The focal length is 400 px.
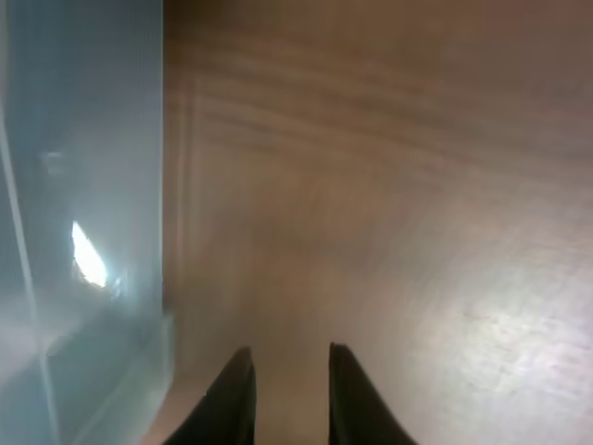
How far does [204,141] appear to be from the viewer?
18.7 centimetres

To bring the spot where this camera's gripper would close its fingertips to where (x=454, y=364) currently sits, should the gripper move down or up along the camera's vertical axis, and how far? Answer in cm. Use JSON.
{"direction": "down", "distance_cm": 3.8}

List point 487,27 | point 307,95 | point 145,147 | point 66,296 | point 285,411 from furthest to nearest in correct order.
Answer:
point 285,411 → point 66,296 → point 145,147 → point 307,95 → point 487,27

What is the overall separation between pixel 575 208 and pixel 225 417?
0.538ft

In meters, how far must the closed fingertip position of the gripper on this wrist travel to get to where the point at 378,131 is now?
0.11

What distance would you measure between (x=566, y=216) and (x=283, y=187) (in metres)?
0.12

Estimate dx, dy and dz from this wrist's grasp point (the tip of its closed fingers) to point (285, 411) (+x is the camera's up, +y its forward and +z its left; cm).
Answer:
(-8.3, 15.4, 0.3)

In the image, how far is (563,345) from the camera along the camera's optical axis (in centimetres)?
19.1

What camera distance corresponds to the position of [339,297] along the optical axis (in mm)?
206

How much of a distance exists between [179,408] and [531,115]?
0.27 meters

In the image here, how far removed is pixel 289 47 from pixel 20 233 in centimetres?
16.3

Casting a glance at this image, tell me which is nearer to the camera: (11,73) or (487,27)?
(487,27)

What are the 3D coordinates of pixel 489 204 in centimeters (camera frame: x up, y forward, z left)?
(0.8, 17.2, -8.2)

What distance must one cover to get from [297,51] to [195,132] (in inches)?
2.35

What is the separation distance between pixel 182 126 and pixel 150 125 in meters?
0.02

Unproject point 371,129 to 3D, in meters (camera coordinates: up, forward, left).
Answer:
(0.039, 0.169, -0.031)

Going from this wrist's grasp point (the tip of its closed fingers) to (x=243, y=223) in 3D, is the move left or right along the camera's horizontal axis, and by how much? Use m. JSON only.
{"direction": "left", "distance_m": 0.023}

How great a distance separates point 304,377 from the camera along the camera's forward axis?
0.23 m

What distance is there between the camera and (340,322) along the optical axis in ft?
0.70

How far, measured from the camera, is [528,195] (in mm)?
167

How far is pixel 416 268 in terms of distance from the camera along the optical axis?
0.627ft

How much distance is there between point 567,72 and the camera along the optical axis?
5.78 inches

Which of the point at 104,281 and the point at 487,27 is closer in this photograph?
the point at 487,27

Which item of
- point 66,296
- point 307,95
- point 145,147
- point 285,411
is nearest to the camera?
point 307,95

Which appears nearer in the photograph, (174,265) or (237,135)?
(237,135)

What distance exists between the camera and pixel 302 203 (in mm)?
190

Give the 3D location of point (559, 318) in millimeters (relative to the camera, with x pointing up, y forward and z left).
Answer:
(-44, 186, -119)
